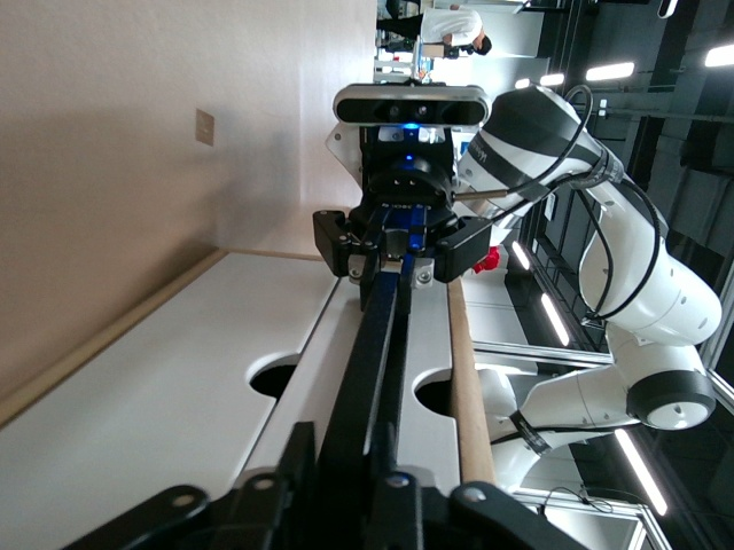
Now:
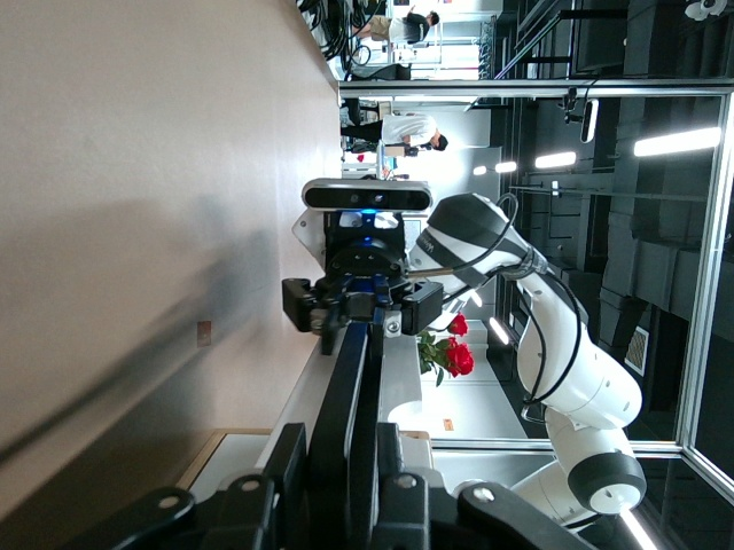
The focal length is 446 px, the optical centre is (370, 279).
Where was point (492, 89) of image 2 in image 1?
out of view
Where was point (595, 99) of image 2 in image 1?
out of view
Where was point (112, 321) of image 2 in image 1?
[72, 30]
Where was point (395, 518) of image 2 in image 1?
on the gripper
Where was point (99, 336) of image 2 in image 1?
[50, 37]
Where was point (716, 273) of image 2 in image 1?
out of view
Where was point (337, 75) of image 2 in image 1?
out of view
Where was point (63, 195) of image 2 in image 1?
out of view
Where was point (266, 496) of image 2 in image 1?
on the gripper
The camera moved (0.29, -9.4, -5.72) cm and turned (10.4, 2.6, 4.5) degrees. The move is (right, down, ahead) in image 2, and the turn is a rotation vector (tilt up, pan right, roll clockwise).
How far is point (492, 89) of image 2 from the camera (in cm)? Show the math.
Match in image 1: out of view, so can't triangulate
Depth ≈ 129.9 cm
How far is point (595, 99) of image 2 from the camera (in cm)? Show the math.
Match in image 1: out of view, so can't triangulate
Depth ≈ 133.2 cm
